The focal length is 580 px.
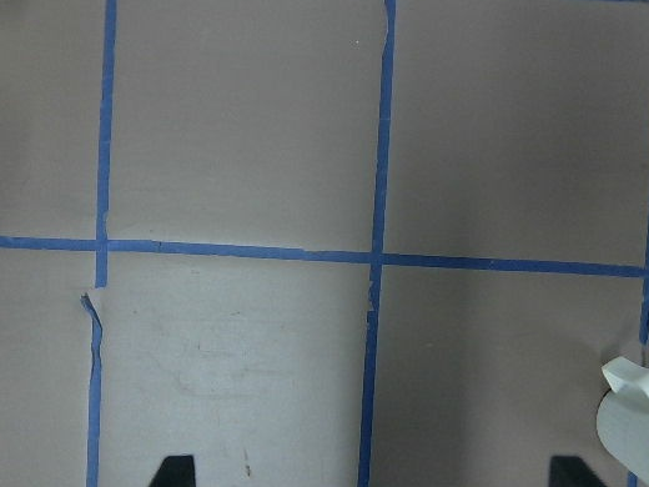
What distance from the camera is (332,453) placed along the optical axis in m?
0.51

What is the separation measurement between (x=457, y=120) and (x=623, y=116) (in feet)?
0.47

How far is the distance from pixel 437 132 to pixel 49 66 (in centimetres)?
33.9

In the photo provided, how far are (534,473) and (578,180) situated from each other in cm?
26.2

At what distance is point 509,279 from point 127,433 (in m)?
0.36

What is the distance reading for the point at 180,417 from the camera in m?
0.51

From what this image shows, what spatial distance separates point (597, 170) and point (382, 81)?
0.20 m

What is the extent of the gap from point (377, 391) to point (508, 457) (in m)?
0.13

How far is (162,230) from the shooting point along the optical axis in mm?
504

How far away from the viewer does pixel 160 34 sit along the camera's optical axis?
50.2 centimetres

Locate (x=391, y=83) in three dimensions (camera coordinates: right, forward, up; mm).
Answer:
(57, 504, 138)

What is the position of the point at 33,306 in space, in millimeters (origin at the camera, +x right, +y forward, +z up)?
(-255, 504, -55)

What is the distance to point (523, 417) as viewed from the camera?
0.51 meters

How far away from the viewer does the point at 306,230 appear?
1.656 ft

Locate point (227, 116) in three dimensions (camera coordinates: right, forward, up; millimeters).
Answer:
(-83, 503, 109)

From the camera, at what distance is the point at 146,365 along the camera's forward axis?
0.51 m

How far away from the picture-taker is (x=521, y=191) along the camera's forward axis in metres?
0.51

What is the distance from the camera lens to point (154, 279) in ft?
1.66
